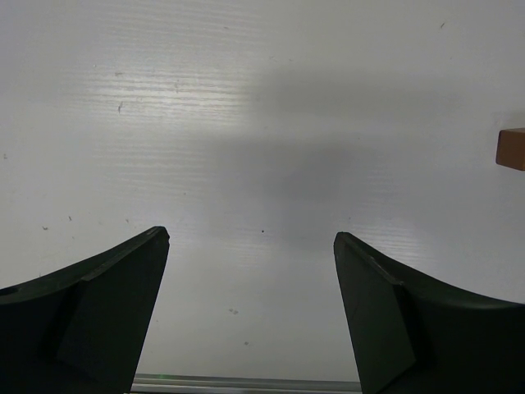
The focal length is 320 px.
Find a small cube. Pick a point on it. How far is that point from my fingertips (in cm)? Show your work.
Where the fingertips would meet: at (249, 236), depth ≈ 14.9 cm
Small cube: at (511, 139), depth ≈ 25.9 cm
Ahead = object depth - fingertip depth = 25.9 - 14.9 = 11.0 cm
Right of the fingertips ≈ 20.9 cm
Down from the fingertips ≈ -6.6 cm
Straight-line distance = sqrt(ahead^2 + right^2 + down^2) = sqrt(11.0^2 + 20.9^2 + (-6.6)^2) = 24.5 cm
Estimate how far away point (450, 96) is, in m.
0.261
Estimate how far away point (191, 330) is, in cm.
32.0
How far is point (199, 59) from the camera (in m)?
0.251
